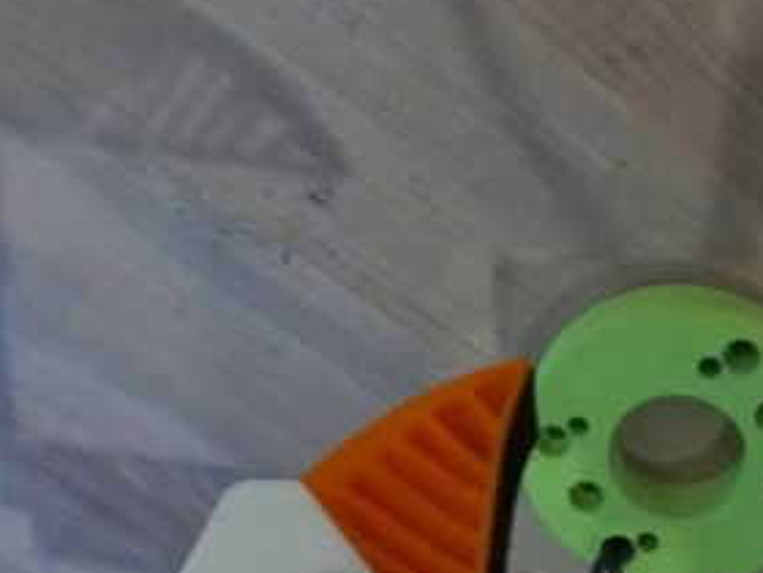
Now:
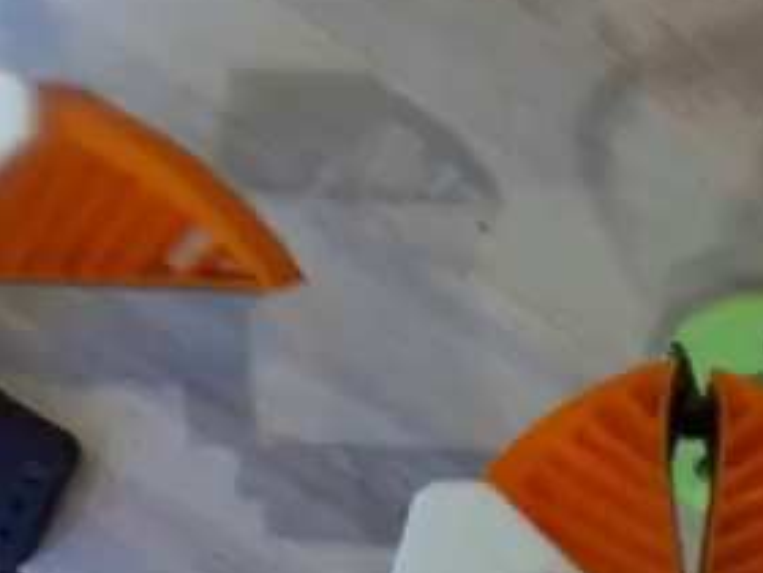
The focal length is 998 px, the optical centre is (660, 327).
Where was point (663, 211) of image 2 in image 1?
[565, 201]
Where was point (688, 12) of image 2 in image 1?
out of view
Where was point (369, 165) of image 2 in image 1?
[157, 101]
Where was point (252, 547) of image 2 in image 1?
[25, 570]
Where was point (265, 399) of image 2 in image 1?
[31, 396]
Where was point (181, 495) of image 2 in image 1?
out of view
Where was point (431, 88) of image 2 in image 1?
[243, 0]
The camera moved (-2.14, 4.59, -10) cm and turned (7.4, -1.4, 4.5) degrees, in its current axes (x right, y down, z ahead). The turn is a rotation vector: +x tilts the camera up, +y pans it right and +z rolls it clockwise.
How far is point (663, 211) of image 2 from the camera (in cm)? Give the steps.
In image 1: (565, 201)
Lens distortion: small
Without the rotation = (565, 201) rotated by (-7.4, 1.4, -4.5) degrees = (586, 337)
Shift in y = 337 - 211 = 126 px
Pixels from centre = 337 - 327 = 10 px
Depth = (focal length * move down - pixels from centre * move ahead) / shift = (998 * 4.59 - 10 * (-10)) / 126 = (4580.82 - (-100)) / 126 = 4680.82 / 126 = 37.1 cm
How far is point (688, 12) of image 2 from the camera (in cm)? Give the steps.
In image 1: out of view, so can't triangulate
Estimated depth ~ 35.1 cm
